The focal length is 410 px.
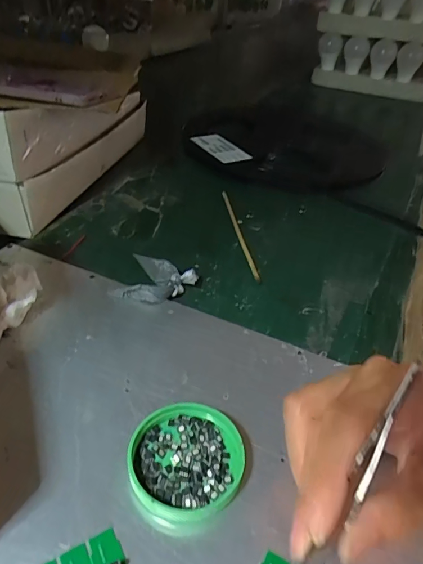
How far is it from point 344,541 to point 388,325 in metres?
0.228

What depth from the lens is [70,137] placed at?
0.440 meters

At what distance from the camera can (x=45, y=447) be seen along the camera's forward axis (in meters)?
0.241

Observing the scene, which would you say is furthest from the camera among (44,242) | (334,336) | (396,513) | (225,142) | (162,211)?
(225,142)

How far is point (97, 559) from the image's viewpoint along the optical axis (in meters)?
0.197

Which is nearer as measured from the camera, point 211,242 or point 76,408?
point 76,408

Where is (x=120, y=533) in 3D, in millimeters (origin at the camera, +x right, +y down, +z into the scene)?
(-46, 127, 207)

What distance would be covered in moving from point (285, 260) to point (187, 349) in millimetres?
164

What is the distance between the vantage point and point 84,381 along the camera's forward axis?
0.913 ft

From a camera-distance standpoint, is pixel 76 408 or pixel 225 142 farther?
pixel 225 142

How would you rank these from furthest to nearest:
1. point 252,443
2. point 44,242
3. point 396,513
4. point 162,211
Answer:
1. point 162,211
2. point 44,242
3. point 252,443
4. point 396,513

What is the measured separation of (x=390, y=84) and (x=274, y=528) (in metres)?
1.033

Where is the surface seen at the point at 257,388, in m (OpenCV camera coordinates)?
(0.032, 0.074, 0.285)

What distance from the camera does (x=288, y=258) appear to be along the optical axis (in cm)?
42.4

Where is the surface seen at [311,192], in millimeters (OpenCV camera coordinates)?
(133, -118, 542)

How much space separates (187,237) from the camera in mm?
441

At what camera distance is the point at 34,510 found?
0.700ft

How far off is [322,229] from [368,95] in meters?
0.688

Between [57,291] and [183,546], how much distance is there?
0.739 ft

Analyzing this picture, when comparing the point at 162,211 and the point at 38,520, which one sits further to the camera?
the point at 162,211

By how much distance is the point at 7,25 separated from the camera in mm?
1052

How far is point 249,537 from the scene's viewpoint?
0.691 ft
